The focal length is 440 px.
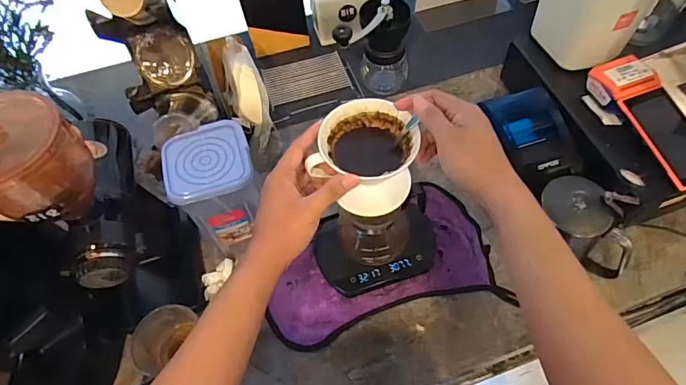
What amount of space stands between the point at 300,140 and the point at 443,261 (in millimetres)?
305

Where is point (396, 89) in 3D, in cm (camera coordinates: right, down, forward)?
(10.3, -19.9, 83.3)

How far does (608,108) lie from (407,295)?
0.41m

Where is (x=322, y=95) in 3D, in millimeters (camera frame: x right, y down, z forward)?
(-38, -181, 811)

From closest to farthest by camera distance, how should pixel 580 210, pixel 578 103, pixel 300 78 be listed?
pixel 580 210 < pixel 578 103 < pixel 300 78

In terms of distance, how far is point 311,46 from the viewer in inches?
36.30

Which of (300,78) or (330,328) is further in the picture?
(300,78)

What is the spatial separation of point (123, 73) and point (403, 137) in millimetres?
704

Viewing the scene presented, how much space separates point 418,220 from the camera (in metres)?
0.65

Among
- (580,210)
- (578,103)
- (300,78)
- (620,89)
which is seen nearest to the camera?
(580,210)

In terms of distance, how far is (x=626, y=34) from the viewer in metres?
0.66

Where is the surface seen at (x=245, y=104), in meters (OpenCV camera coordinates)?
(-0.168, -0.151, 0.754)

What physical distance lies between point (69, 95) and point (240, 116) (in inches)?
12.48

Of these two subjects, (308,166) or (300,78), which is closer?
(308,166)

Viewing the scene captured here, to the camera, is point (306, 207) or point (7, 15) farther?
point (7, 15)

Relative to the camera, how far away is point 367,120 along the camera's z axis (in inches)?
20.92

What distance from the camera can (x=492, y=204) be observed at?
1.321ft

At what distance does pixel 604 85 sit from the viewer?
625 mm

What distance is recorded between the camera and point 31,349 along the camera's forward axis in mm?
501

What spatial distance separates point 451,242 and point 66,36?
1.09 metres

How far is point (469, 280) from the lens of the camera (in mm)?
633

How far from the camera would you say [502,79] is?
0.82m

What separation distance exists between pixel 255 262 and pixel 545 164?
46.2cm
